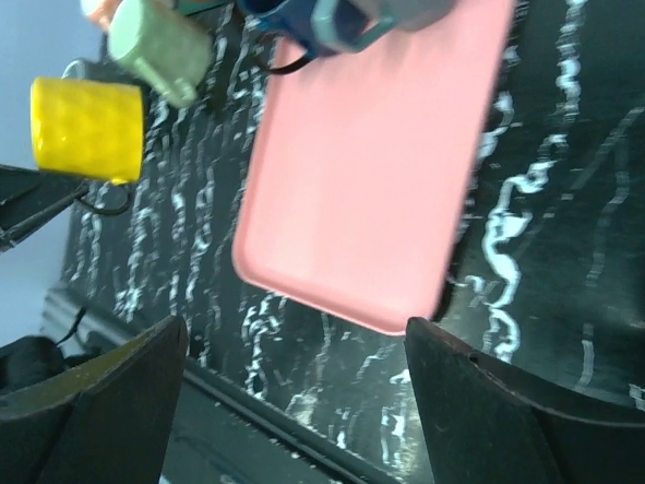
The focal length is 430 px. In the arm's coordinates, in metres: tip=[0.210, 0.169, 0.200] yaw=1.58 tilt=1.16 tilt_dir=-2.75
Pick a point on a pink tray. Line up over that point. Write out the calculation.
Pink tray: pixel (367, 144)
Going straight down, the gripper lands at: (478, 324)
Gap right in the image ~ -0.079 m
Gap up in the image ~ 0.149 m
Image right, in the arm's axes = (cos(yaw), sin(yaw)) = (cos(1.58), sin(1.58)) = (-0.009, 1.000)
Image up, in the arm's axes = (-sin(yaw), cos(yaw)) = (-1.000, -0.009)
Move = gap right * image right + gap up * image up = -0.079 * (-0.009, 1.000) + 0.149 * (-1.000, -0.009) = (-0.148, -0.080) m
Target = tip + move = (0.210, 0.169) + (-0.148, -0.080) = (0.062, 0.089) m
Distance to move = sqrt((-0.148)**2 + (-0.080)**2) = 0.168 m
Lined up to begin with (within 0.02 m)? 0.168 >= 0.02, so no
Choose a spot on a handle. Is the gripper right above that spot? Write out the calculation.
Handle: pixel (325, 32)
Going straight down, the gripper lands at: (478, 324)
Gap right in the image ~ -0.053 m
Gap up in the image ~ 0.189 m
Image right, in the arm's axes = (cos(yaw), sin(yaw)) = (cos(1.58), sin(1.58)) = (-0.009, 1.000)
Image up, in the arm's axes = (-sin(yaw), cos(yaw)) = (-1.000, -0.009)
Move = gap right * image right + gap up * image up = -0.053 * (-0.009, 1.000) + 0.189 * (-1.000, -0.009) = (-0.189, -0.055) m
Target = tip + move = (0.210, 0.169) + (-0.189, -0.055) = (0.021, 0.114) m
Distance to move = sqrt((-0.189)**2 + (-0.055)**2) = 0.197 m
Lined up (within 0.02 m)? 0.197 >= 0.02, so no
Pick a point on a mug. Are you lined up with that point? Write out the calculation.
Mug: pixel (88, 133)
Going straight down, the gripper lands at: (478, 324)
Gap right in the image ~ -0.254 m
Gap up in the image ~ 0.160 m
Image right, in the arm's axes = (cos(yaw), sin(yaw)) = (cos(1.58), sin(1.58)) = (-0.009, 1.000)
Image up, in the arm's axes = (-sin(yaw), cos(yaw)) = (-1.000, -0.009)
Move = gap right * image right + gap up * image up = -0.254 * (-0.009, 1.000) + 0.160 * (-1.000, -0.009) = (-0.158, -0.255) m
Target = tip + move = (0.210, 0.169) + (-0.158, -0.255) = (0.052, -0.086) m
Distance to move = sqrt((-0.158)**2 + (-0.255)**2) = 0.300 m
Lined up (within 0.02 m)? 0.300 >= 0.02, so no
